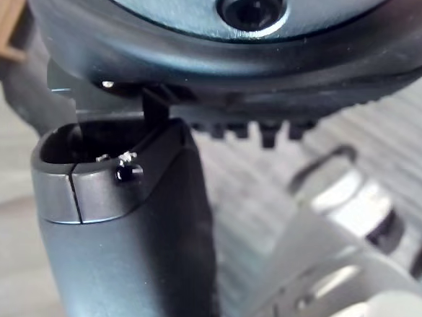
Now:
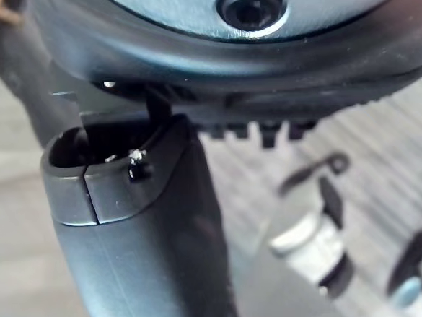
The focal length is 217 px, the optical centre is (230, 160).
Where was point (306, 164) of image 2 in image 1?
[313, 159]
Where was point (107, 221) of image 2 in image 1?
moved
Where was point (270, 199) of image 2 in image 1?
[281, 198]
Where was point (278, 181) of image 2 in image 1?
[287, 179]
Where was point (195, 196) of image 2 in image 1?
on the gripper
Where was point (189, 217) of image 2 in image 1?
on the gripper
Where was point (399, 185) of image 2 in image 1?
[410, 169]
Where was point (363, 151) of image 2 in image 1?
[368, 139]
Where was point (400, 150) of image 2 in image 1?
[405, 134]
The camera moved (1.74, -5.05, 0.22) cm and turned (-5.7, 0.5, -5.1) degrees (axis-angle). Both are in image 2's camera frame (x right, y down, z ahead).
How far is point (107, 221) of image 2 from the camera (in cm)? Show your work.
In image 1: it moved, so can't triangulate
Depth by eye ≈ 5.1 cm
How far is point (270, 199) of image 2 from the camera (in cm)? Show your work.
In image 1: (281, 198)
Lens distortion: small
Corrected for the turn = (281, 198) rotated by (5.7, -0.5, 5.1) degrees = (276, 180)
Shift in y = 180 - 199 = -19 px
Pixels from centre = 180 - 160 = 20 px
Depth = (focal length × move down - pixels from centre × move ahead) / shift = (217 × (-5.05) - 20 × 0.22) / (-19) = (-1095.85 - 4.4) / (-19) = -1100.25 / (-19) = 57.9 cm
